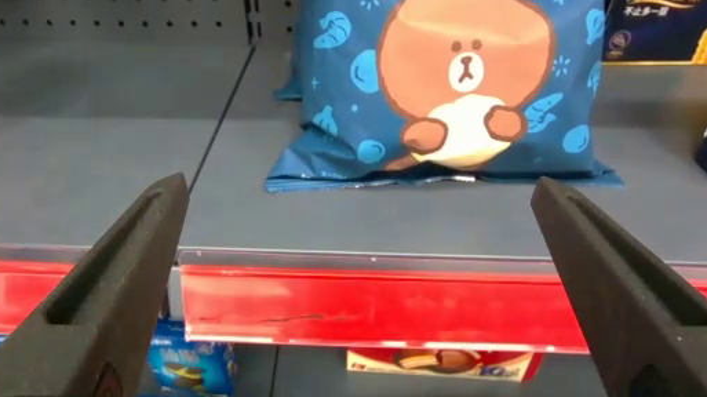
(1) From the red shelf strip located at column 361, row 306, how far is the blue snack bag located at column 445, row 68? Give it in millimetres.
Solution: 145 mm
(2) Say which is more distant from the camera: the blue snack bag located at column 445, row 68 or point column 145, row 82.
Solution: Point column 145, row 82
(3) Can you tell how far the red shelf strip located at column 361, row 306 is from the camera? Give it in millimetres.
Solution: 236 mm
(4) Checking: how far is point column 656, row 204 from my camera right now? Give it in millimetres.
Solution: 275 mm
(5) Tell me if point column 270, row 305 is nearer to the camera than 300 mm. (yes/no)
Solution: Yes
(6) I'd like the distance from the camera to point column 408, row 0. Give it in millimetres.
Solution: 251 mm
